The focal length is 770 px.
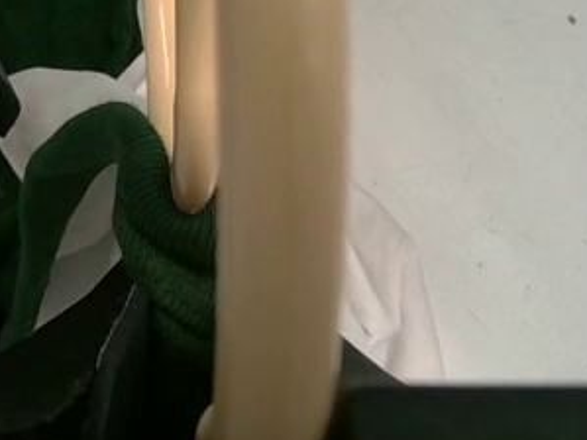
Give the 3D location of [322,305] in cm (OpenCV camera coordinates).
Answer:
(0.2, 0.7, 6.3)

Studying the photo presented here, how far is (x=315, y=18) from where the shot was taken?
0.187 ft

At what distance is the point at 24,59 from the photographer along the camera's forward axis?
0.410 m

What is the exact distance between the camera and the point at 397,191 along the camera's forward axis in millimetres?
461

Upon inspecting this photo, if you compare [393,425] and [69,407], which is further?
[69,407]

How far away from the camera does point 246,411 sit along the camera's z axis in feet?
0.209

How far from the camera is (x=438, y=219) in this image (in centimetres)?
46.2

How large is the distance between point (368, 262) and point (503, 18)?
0.188 metres

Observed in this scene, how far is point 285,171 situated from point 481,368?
0.411 meters

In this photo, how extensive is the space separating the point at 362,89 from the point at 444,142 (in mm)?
60

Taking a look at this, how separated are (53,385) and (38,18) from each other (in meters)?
0.378

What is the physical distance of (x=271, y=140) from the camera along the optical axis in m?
0.059

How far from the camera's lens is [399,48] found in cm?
48.2

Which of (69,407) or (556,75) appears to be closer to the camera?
(69,407)

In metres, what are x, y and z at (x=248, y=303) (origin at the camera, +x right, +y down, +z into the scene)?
(-0.004, 0.007, 0.064)

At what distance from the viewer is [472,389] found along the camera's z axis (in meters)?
0.036

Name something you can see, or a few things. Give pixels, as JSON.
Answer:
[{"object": "green neck band", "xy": [167, 240]}]

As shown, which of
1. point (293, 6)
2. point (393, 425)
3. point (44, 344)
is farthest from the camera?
point (44, 344)
